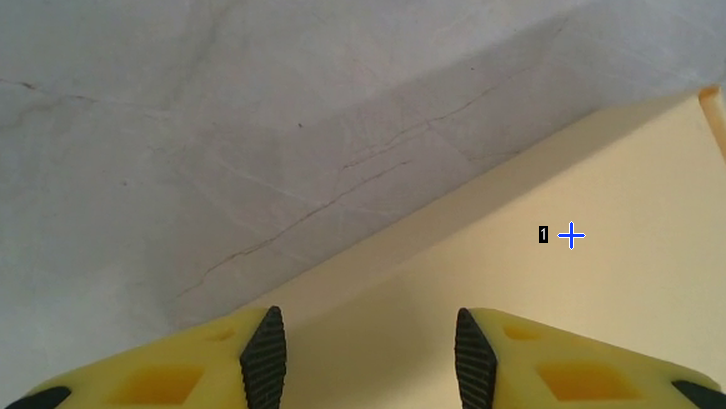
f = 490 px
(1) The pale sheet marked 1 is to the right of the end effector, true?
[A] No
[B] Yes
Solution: B
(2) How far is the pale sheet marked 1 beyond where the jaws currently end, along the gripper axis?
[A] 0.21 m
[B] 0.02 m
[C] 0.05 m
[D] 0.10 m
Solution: B
